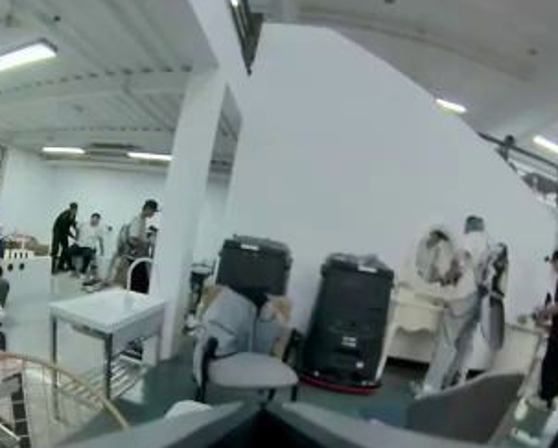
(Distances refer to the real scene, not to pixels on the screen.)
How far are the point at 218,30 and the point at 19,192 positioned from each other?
5.801 metres

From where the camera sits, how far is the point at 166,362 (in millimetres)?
1933

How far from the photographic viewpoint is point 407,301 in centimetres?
240.8

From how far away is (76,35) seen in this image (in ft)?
6.273

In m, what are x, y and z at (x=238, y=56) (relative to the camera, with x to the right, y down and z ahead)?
(-0.358, -1.614, 2.487)

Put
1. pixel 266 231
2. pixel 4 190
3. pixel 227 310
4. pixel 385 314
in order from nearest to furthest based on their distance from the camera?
pixel 227 310 → pixel 385 314 → pixel 266 231 → pixel 4 190

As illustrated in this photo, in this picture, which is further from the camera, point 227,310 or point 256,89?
point 256,89

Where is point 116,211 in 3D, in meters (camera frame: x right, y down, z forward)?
(-3.206, -0.331, 5.005)

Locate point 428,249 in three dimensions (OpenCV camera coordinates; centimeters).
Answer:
(159.0, 24.1, 278.6)

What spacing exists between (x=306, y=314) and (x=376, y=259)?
106.7 cm

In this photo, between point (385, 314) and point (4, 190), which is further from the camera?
point (4, 190)

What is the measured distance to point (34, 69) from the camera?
7.718 ft

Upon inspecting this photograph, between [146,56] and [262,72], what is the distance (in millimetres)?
1317

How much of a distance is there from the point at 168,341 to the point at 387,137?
2963 millimetres

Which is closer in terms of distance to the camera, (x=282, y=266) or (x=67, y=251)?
(x=282, y=266)

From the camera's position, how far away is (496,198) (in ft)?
9.403

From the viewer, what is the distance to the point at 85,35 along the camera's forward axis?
6.338ft

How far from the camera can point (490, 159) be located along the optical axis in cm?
291.6

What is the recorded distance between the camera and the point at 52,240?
466.3 cm

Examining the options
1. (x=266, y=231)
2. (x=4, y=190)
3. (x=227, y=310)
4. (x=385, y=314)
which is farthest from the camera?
(x=4, y=190)

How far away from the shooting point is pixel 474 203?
2.869 m

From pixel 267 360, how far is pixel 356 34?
7.107m

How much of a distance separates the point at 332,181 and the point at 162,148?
3239 millimetres
